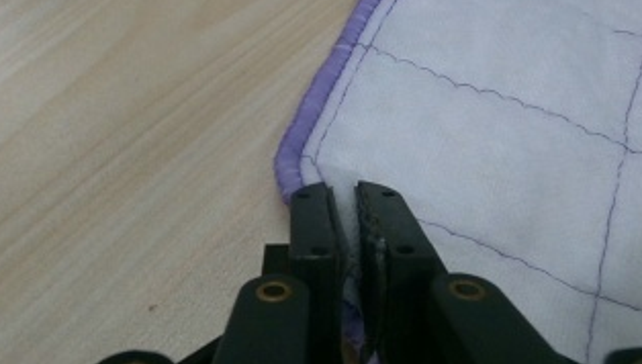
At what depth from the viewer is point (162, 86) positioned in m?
0.133

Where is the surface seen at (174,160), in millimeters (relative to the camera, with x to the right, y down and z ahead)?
(-41, -6, 122)

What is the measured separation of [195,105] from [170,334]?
0.212 ft

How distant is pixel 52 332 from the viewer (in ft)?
0.335

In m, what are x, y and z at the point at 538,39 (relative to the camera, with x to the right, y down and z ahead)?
(0.068, -0.044, 0.141)

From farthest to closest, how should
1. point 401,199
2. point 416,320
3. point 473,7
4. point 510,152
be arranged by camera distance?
1. point 473,7
2. point 510,152
3. point 401,199
4. point 416,320

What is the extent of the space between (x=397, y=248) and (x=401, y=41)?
0.081 m

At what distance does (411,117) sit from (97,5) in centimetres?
11.1

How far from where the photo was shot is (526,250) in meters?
0.106

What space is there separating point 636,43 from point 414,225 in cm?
10.9

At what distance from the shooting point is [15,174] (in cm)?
11.9

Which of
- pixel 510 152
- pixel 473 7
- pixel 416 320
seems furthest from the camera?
pixel 473 7

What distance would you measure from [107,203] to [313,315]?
0.071 metres

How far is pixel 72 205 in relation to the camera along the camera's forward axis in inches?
4.56

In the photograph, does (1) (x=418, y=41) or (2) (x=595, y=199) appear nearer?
(2) (x=595, y=199)

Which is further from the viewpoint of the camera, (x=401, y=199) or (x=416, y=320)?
(x=401, y=199)

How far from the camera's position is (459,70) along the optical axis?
13.4 centimetres

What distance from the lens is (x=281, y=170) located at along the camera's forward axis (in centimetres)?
11.8

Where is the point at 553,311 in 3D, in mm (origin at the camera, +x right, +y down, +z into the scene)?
(51, 29, 99)

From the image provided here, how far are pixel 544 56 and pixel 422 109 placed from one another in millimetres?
45

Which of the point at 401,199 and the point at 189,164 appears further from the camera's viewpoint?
the point at 189,164

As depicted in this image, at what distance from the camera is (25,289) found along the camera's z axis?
10.6 cm

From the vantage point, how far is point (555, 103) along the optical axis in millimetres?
129
